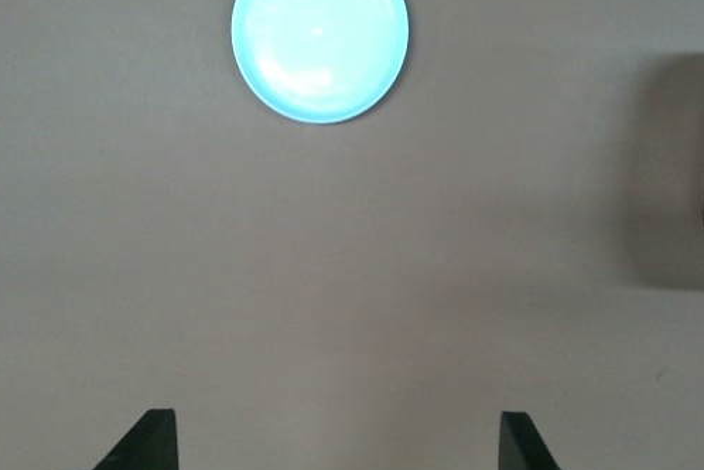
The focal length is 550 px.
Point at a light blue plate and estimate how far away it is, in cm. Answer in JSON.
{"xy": [318, 13], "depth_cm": 57.4}
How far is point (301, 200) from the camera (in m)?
0.619
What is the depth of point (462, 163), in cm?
60.5
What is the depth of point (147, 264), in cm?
64.1
